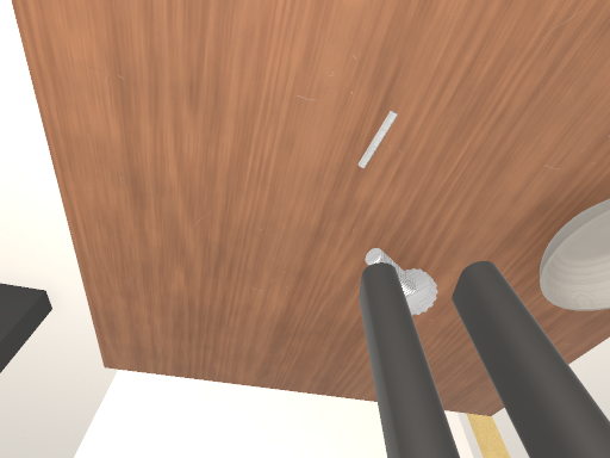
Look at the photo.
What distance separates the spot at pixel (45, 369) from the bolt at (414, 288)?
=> approximately 271.3 centimetres
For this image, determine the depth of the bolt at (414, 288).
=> approximately 31.4 centimetres
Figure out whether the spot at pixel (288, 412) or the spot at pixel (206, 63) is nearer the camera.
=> the spot at pixel (206, 63)
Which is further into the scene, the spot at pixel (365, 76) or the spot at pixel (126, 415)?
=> the spot at pixel (126, 415)
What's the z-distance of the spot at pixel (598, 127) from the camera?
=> approximately 24.4 centimetres
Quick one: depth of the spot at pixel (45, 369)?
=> approximately 206.5 centimetres
